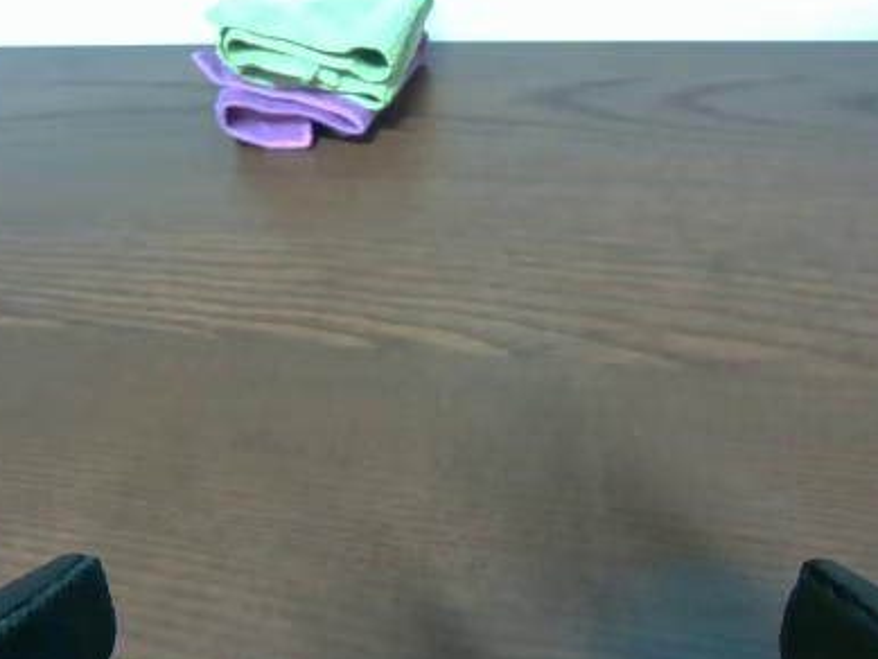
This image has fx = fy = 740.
To center on the cloth located at [323, 23], the arm must translate left.
The approach-axis offset between the TCP and the cloth located at [323, 23] is 0.424 m.
